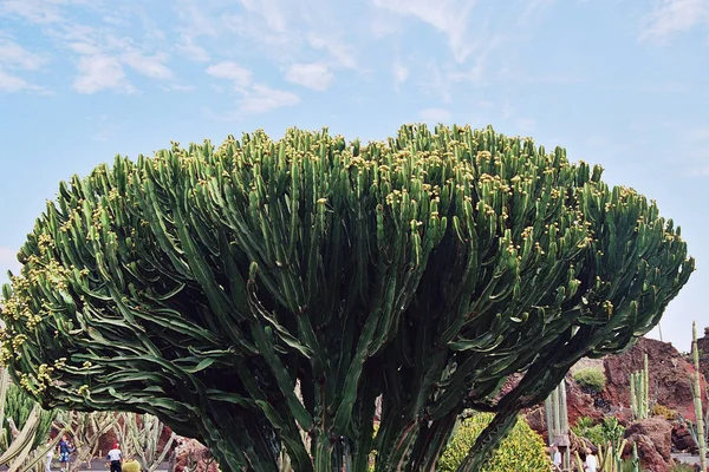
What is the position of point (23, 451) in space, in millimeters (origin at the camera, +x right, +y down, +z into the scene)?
(-5321, 3462, 12250)

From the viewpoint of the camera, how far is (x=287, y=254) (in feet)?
28.1

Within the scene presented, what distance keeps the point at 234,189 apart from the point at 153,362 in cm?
261

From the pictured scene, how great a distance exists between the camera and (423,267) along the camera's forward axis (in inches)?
340

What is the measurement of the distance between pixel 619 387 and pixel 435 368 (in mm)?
27878

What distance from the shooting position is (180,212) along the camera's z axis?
9.07m

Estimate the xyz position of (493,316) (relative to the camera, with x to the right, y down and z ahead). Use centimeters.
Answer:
(174, 101, 955)

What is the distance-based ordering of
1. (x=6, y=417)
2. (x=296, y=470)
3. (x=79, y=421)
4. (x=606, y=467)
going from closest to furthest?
(x=296, y=470) < (x=606, y=467) < (x=6, y=417) < (x=79, y=421)

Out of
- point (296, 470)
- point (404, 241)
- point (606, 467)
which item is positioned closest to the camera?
point (404, 241)

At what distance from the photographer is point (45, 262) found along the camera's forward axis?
10344mm

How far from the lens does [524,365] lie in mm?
10500

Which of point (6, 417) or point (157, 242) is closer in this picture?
point (157, 242)

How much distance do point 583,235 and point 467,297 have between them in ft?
6.08

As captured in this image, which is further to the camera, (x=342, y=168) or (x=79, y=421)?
(x=79, y=421)

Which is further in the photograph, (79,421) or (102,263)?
(79,421)

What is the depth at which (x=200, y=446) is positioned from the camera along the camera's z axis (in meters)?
20.9

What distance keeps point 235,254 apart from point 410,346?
270cm

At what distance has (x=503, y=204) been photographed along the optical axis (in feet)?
29.8

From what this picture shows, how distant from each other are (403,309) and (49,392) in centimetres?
450

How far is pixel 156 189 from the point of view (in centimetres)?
963

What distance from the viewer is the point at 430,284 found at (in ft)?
32.3

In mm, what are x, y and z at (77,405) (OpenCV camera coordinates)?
(-3461, 2118, 9531)

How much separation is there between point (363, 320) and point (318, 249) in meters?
1.53
